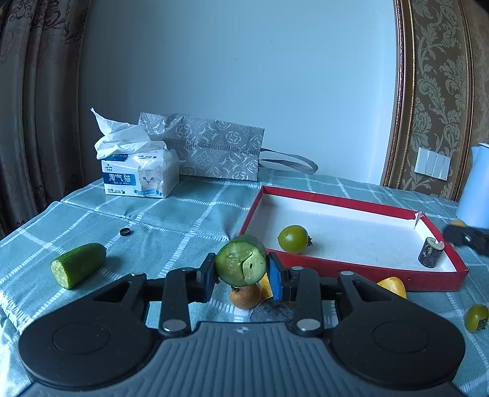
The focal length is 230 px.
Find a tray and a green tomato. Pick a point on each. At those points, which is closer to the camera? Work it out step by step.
Tray: pixel (372, 240), depth: about 30.4 cm
Green tomato: pixel (294, 239), depth: about 25.2 cm
Comparison: 25.2 < 30.4
Answer: green tomato
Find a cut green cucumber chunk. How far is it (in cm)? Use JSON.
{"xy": [77, 264], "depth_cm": 17.8}
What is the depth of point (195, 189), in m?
0.441
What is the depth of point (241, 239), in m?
0.142
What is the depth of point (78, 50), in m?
0.634
